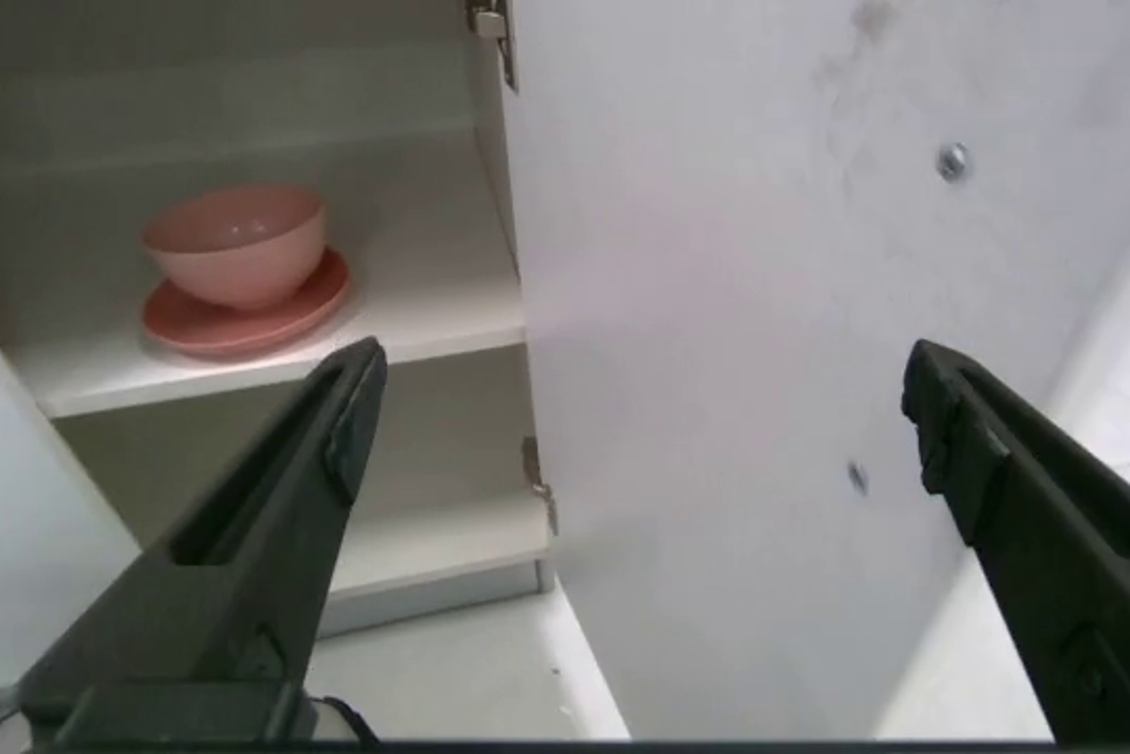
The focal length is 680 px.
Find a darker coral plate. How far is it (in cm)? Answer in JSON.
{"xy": [247, 319], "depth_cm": 53.5}
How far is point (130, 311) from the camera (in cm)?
56.6
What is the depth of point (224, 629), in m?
0.066
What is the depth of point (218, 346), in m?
0.513
